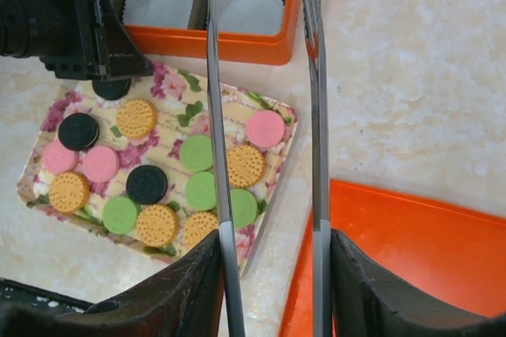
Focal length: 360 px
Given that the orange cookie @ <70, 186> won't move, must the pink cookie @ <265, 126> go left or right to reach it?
left

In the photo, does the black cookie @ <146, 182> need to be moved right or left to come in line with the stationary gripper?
right

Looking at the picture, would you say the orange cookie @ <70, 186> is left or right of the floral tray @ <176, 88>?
left

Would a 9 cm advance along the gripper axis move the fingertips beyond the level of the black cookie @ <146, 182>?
no

